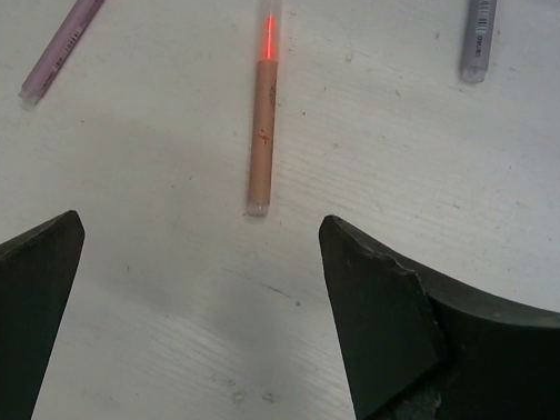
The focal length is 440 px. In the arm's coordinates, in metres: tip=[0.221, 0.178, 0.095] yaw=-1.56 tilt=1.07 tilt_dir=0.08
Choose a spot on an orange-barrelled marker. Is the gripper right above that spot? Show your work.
Orange-barrelled marker: pixel (270, 3)
Where the gripper would land: (227, 237)
Error right in the picture ≈ 0.024 m
Error up in the picture ≈ 0.129 m
Picture right, in the arm's axes = (cos(yaw), sin(yaw)) = (cos(-1.56), sin(-1.56)) = (0.011, -1.000)
Picture up, in the arm's axes = (-sin(yaw), cos(yaw)) = (1.000, 0.011)
Move = error right · picture right + error up · picture up = 0.024 · (0.011, -1.000) + 0.129 · (1.000, 0.011) = (0.129, -0.023) m
Target = tip + move = (0.221, 0.178) + (0.129, -0.023) = (0.350, 0.155) m
Length of the move = √(0.129² + (-0.023)²) = 0.131 m
Lined up (within 0.02 m)? 0.131 ≥ 0.02, so no
